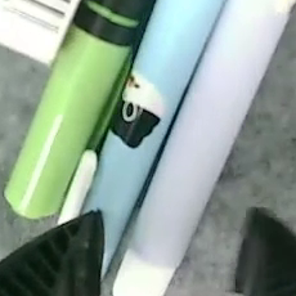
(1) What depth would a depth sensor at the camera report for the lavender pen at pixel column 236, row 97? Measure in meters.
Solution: 0.114
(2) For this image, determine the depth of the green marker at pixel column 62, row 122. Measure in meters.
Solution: 0.114
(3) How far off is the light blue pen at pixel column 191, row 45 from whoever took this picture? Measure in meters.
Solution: 0.109
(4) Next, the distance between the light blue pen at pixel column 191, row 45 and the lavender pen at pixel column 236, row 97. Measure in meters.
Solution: 0.014
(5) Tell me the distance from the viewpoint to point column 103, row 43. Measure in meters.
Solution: 0.108
